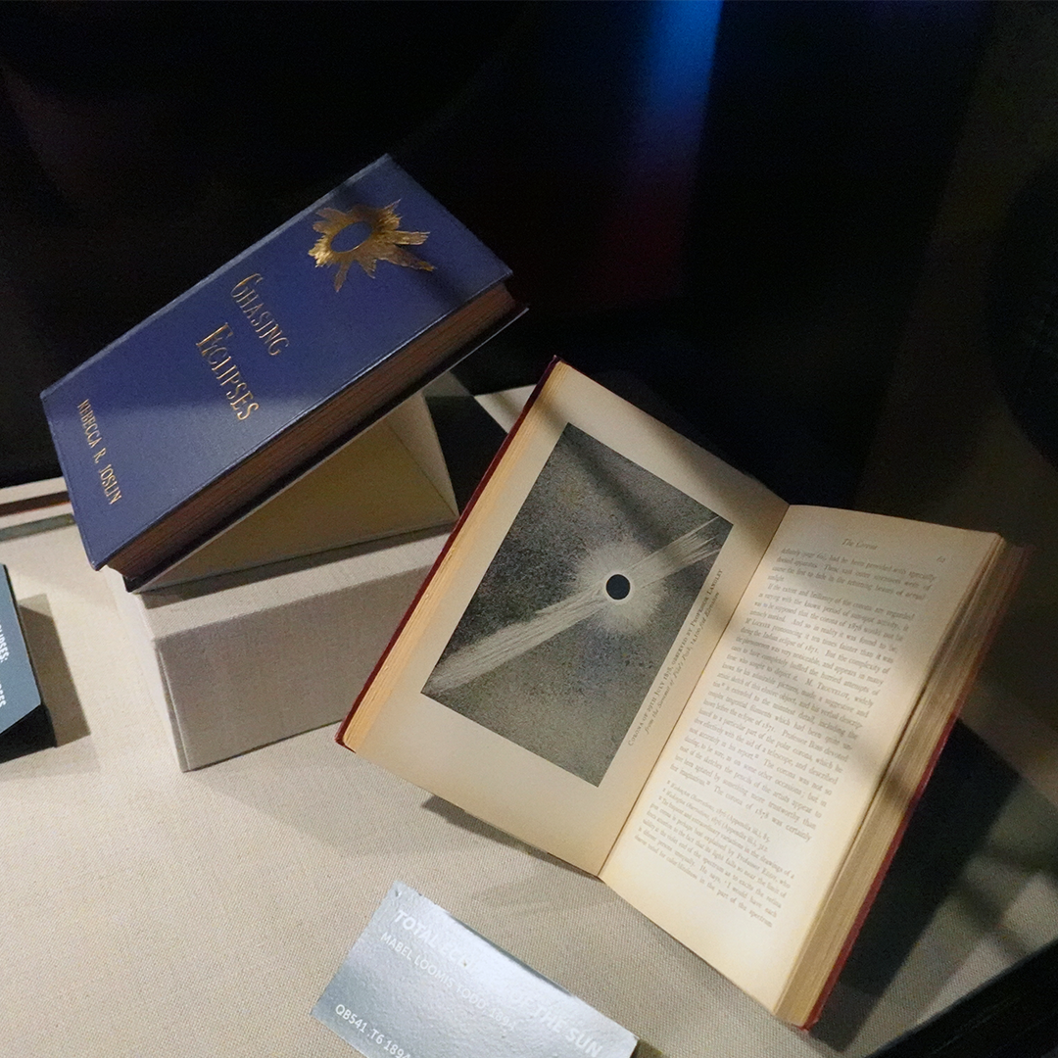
Input: Next: overall length of the yellowed book page near (560,627). In cm, please.
Output: 18 cm
Input: Find the true width of the yellowed book page near (560,627). In cm, please.
Output: 12 cm
Input: Before I do anything, I need to know how wide the open book near (688,680) is. In cm, please.
Output: 22 cm
Input: Say the depth of the yellowed book page near (560,627). In cm, please.
Output: 60 cm
Input: Depth estimate for the blue book near (269,369), please. In cm, please.
Output: 59 cm
Input: Estimate the true distance between the open book near (688,680) and the beige fabric riser block near (269,644). In cm, please.
Output: 18 cm
